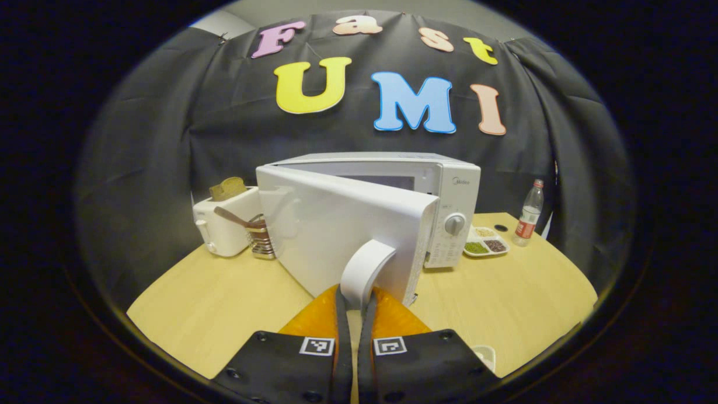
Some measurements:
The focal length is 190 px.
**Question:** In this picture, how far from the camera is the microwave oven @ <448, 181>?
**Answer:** Somewhere near 0.311 m.

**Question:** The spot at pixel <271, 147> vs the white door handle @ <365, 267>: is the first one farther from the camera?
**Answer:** yep

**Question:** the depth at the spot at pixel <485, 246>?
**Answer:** 0.449 m, roughly.

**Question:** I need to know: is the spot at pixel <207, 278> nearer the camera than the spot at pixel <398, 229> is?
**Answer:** nope

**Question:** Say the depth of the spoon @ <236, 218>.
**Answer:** I'd estimate 0.389 m.

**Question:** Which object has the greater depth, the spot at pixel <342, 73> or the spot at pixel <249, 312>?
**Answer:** The spot at pixel <342, 73>.

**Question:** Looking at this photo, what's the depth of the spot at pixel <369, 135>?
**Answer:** 0.726 m or so.

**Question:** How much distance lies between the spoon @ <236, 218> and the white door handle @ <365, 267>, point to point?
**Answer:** Approximately 0.412 m.

